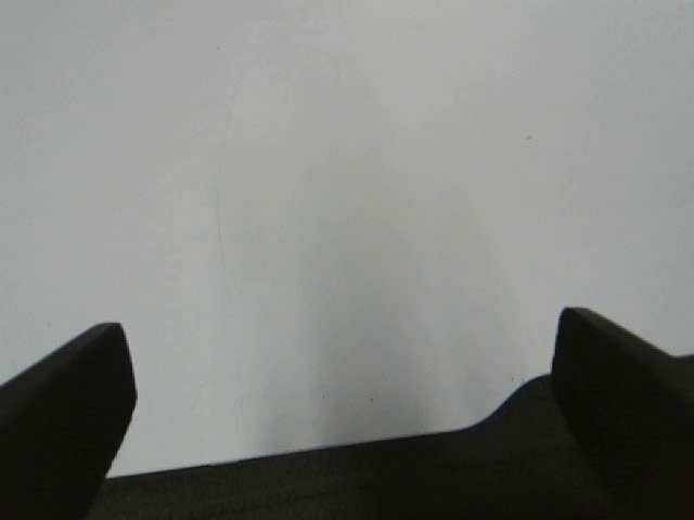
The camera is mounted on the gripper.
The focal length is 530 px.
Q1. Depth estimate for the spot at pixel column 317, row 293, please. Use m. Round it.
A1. About 0.34 meters.

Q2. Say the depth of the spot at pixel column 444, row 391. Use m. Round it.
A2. 0.32 meters from the camera.

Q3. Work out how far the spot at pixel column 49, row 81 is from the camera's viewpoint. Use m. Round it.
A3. It's roughly 0.39 meters from the lens.

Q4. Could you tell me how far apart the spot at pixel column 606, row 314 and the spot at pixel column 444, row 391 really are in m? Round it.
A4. It's about 0.11 meters.

